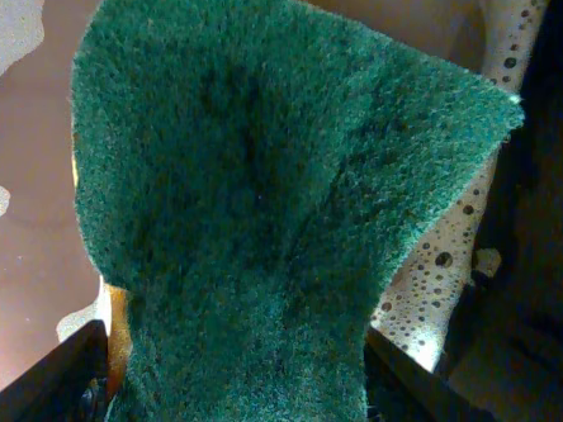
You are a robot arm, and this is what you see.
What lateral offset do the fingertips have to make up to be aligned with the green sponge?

1.3cm to the right.

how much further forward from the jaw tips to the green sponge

1.0cm.

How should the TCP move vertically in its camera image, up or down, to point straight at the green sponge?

Up.

